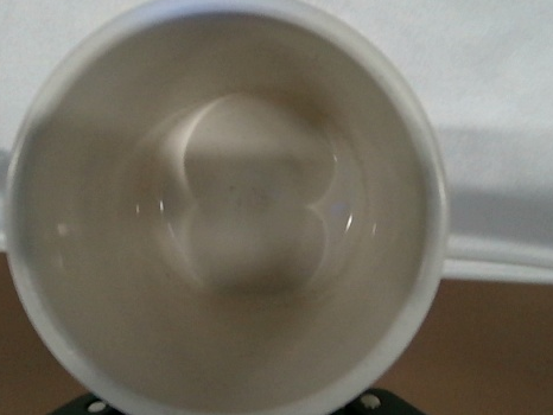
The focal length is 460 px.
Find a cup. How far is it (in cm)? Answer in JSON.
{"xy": [228, 210], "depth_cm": 17.6}
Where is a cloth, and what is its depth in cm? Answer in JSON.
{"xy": [509, 12], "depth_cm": 23.5}
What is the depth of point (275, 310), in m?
0.167
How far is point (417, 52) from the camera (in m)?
0.242
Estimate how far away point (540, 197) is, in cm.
23.6
